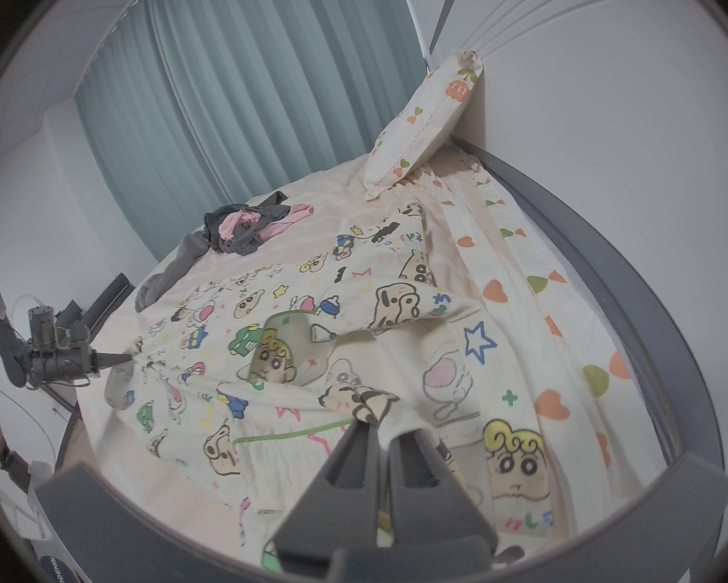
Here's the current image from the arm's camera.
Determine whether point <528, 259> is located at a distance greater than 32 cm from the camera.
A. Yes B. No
B
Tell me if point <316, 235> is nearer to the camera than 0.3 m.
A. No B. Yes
A
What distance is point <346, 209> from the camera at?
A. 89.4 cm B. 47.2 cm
B
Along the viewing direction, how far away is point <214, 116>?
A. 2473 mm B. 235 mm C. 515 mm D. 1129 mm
D
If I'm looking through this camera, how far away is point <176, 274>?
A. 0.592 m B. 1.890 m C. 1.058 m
A
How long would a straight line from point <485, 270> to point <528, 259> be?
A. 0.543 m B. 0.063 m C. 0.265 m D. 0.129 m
B
